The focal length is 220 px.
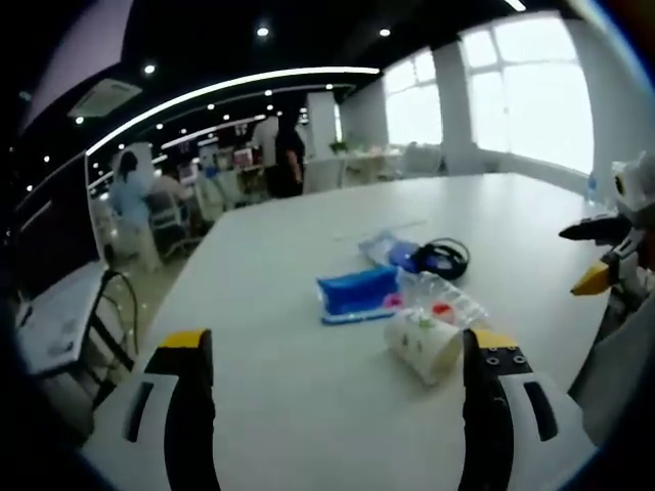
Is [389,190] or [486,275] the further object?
[389,190]

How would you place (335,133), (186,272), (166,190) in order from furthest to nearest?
1. (335,133)
2. (166,190)
3. (186,272)

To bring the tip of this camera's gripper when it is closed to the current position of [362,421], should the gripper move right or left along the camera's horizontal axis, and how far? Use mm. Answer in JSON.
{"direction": "right", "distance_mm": 30}

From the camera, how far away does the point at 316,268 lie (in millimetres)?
449

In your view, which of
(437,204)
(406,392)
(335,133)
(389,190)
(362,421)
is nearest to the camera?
(362,421)

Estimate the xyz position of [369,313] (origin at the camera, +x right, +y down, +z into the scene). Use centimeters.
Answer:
(5.1, 11.0, 30.6)

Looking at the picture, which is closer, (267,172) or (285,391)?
(285,391)

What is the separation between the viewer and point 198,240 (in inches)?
100.52

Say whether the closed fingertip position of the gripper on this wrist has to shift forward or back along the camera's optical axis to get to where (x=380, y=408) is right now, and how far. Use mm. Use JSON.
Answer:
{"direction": "forward", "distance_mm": 49}

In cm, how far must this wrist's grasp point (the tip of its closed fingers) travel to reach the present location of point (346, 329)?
18.3

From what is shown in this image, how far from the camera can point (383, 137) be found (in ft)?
14.914

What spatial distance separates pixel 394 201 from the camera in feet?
2.765

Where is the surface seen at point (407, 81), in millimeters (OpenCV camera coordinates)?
(1343, -2951, 3089)

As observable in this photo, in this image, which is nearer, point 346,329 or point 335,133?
point 346,329

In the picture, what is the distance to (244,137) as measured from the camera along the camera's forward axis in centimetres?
275.6

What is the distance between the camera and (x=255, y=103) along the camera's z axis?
15.629ft

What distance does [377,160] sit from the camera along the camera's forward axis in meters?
3.209

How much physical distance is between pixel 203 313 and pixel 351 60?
492.3 cm

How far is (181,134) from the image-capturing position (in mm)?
4260

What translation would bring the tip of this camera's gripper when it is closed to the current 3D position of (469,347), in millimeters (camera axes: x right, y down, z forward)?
(67, 1, -44)

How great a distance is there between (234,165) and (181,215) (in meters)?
1.095

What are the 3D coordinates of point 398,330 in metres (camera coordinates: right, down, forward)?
(0.071, 0.103, 0.223)

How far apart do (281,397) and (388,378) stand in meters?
0.124

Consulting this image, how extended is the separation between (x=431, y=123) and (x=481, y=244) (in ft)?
11.202

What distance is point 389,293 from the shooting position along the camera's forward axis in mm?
332

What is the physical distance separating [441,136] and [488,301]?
3.368 m

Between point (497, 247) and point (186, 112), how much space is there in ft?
19.355
